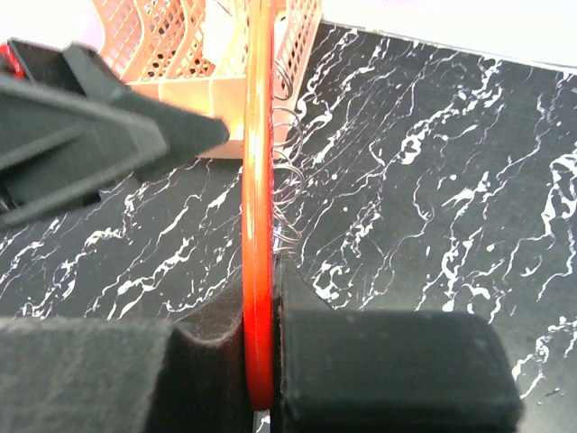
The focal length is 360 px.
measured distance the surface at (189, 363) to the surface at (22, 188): 5.9in
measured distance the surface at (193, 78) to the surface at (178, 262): 9.5in
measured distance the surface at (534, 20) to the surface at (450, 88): 4.7in
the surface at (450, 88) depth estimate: 18.1in
